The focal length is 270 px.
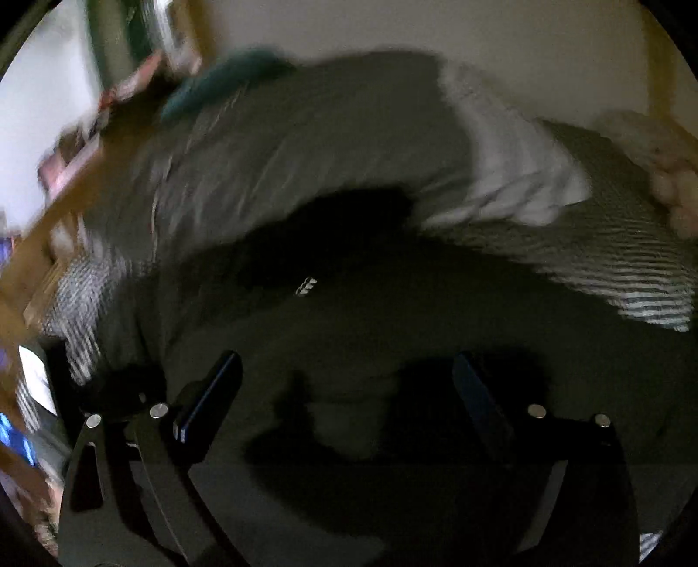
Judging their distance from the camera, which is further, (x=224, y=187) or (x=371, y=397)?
(x=224, y=187)

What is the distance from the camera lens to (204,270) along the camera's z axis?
29.7 centimetres

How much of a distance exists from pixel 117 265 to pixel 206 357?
1.496ft

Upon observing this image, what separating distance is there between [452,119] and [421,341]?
1.143ft

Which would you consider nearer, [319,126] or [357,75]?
[319,126]

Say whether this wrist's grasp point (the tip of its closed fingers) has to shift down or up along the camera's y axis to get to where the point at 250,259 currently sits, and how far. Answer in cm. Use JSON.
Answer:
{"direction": "up", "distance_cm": 6.6}

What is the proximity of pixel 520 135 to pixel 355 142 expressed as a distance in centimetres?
26.0

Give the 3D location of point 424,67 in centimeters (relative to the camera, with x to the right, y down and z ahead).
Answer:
(21.7, -59.9, 53.5)

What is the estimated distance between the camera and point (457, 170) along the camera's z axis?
301 mm

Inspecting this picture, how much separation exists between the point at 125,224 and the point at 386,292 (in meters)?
0.562

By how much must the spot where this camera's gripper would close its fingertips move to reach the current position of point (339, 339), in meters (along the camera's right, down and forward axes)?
(-0.006, 0.009, 0.088)

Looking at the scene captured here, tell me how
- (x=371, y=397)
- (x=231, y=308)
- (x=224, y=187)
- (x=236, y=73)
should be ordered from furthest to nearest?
(x=236, y=73), (x=224, y=187), (x=231, y=308), (x=371, y=397)

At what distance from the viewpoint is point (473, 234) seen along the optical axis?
27.4 centimetres

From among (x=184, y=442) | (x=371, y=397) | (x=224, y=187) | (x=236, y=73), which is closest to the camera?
(x=184, y=442)

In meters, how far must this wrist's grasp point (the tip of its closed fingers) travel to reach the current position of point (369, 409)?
0.070

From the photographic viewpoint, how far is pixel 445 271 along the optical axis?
0.243m

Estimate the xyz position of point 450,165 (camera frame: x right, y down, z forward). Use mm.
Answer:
(135, -153, 302)

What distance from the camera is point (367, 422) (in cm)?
16.7

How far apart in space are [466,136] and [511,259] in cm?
19.4

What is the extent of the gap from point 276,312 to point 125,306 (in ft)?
0.873

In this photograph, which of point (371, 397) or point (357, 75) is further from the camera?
point (357, 75)

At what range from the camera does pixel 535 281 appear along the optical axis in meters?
0.213

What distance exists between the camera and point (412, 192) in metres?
0.315

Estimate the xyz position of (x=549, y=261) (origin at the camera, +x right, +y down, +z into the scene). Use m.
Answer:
(0.227, -0.026, 0.235)

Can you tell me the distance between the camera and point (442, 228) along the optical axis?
0.287 m

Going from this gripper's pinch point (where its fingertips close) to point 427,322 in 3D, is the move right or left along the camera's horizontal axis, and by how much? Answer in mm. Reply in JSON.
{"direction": "right", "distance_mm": 65}

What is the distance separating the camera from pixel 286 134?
15.23 inches
